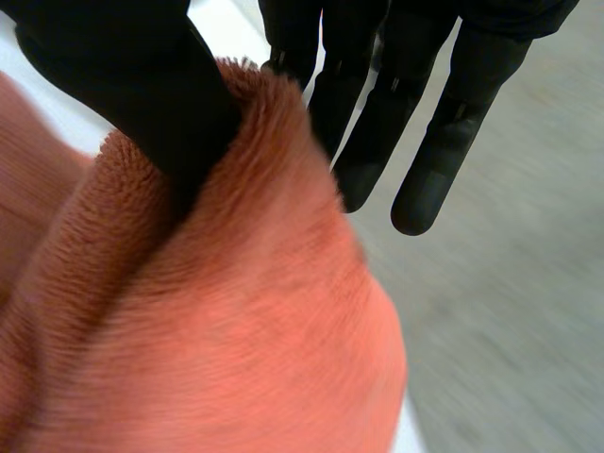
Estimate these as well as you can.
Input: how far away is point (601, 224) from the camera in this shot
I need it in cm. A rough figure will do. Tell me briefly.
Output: Approximately 55 centimetres.
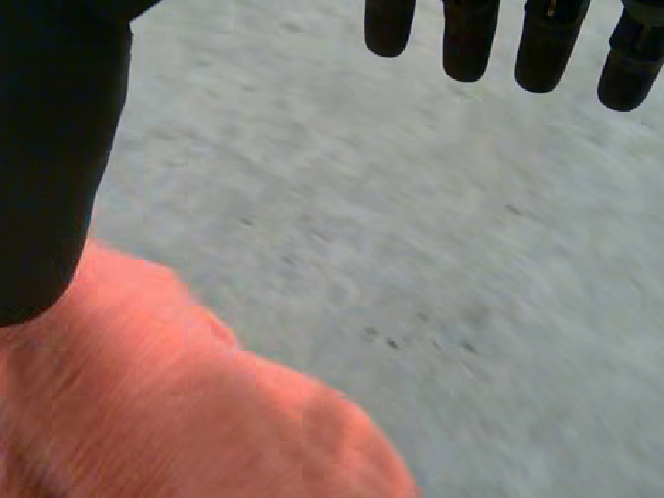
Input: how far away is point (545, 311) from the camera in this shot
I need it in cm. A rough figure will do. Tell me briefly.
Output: Approximately 53 centimetres.
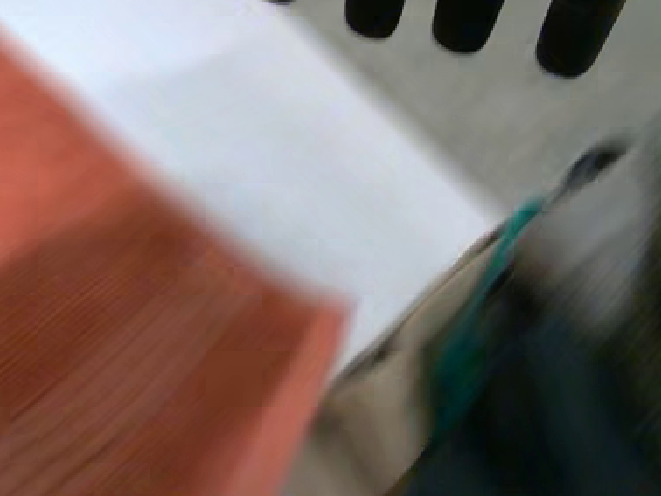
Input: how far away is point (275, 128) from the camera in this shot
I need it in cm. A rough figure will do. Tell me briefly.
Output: Approximately 42 centimetres.
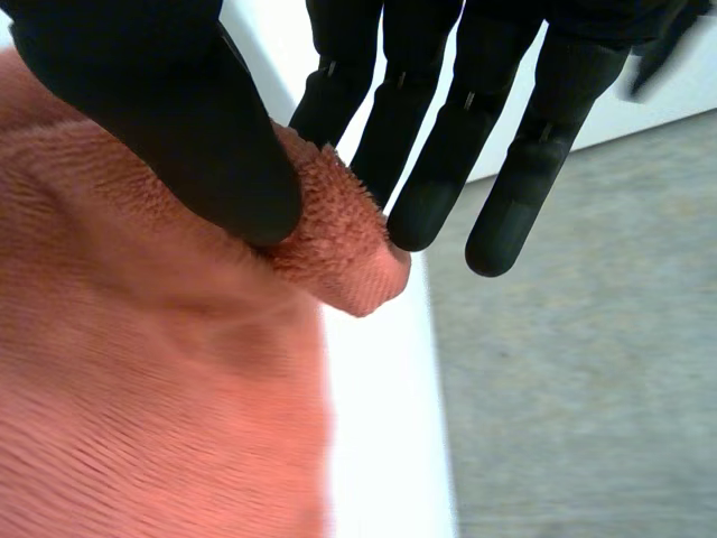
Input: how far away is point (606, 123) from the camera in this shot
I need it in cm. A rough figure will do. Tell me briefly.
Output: Approximately 77 centimetres.
